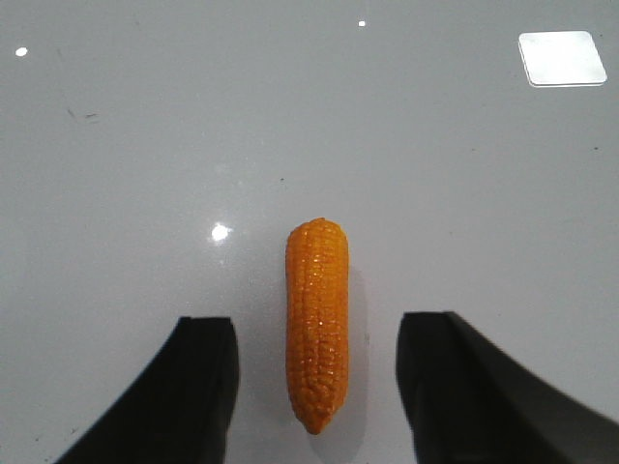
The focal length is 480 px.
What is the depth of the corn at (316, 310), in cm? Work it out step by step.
Real size: about 13.6 cm
Edge pixels: (316, 218), (316, 433)
Apparent size = 433 - 218 = 215 px
Distance from the camera = focal length * real size / apparent size = 480 * 13.6 / 215 = 30.4 cm
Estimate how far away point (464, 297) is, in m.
0.34
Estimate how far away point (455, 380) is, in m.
0.09
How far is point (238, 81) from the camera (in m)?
0.47
